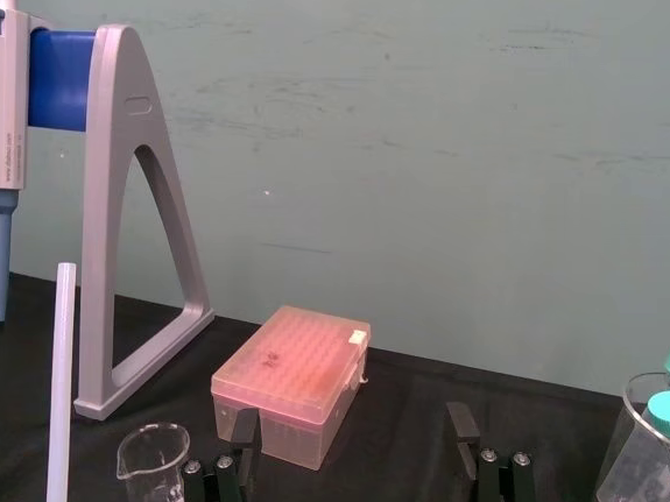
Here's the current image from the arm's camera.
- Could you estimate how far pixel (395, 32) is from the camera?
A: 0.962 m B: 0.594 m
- B
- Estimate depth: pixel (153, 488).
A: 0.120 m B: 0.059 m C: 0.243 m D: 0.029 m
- C
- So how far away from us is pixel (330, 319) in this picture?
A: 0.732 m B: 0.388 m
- B
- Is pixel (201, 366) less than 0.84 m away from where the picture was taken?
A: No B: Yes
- B
